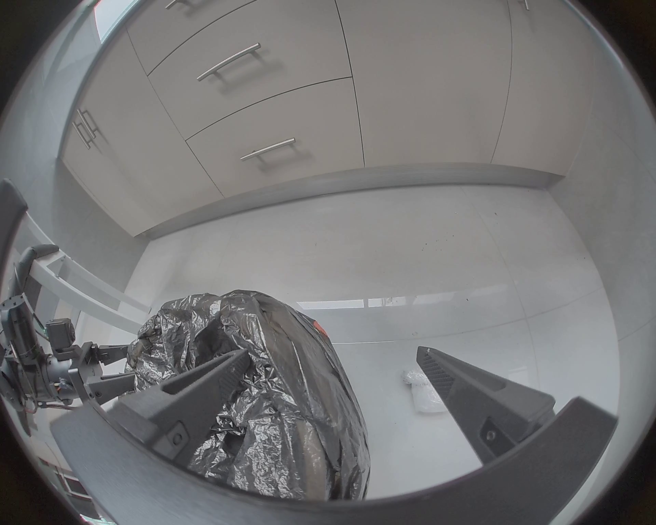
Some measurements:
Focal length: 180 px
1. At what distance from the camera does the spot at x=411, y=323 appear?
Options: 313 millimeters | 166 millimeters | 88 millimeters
313 millimeters
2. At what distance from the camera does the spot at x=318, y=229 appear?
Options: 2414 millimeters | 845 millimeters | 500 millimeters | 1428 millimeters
500 millimeters
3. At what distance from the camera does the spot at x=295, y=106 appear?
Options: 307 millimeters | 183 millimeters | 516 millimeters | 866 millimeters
307 millimeters
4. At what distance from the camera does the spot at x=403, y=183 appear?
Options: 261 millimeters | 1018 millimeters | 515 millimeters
515 millimeters
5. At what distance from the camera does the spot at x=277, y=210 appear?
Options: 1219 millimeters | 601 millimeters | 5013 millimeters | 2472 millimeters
601 millimeters
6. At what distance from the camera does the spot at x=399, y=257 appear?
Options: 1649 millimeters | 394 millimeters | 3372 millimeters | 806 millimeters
394 millimeters
